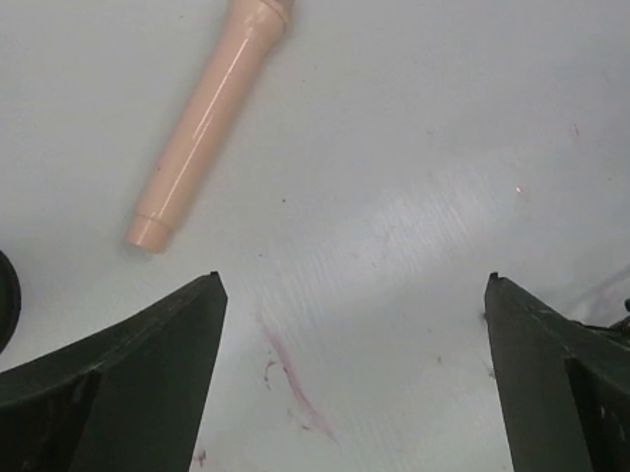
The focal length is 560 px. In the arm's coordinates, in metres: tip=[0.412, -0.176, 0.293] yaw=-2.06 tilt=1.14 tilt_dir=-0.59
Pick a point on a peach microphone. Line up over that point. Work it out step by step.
Peach microphone: at (262, 0)
Spot straight below the gripper: (288, 340)
Gap right in the image ~ -0.031 m
Gap up in the image ~ 0.244 m
Image right, in the arm's axes = (cos(yaw), sin(yaw)) = (cos(-2.06), sin(-2.06)) = (-0.470, -0.883)
Image up, in the arm's axes = (-sin(yaw), cos(yaw)) = (0.883, -0.470)
Move = gap right * image right + gap up * image up = -0.031 * (-0.470, -0.883) + 0.244 * (0.883, -0.470) = (0.230, -0.087) m
Target = tip + move = (0.412, -0.176) + (0.230, -0.087) = (0.642, -0.263) m
Length of the move = sqrt(0.230**2 + (-0.087)**2) = 0.246 m
Lined up already (within 0.02 m)? 0.246 >= 0.02, so no
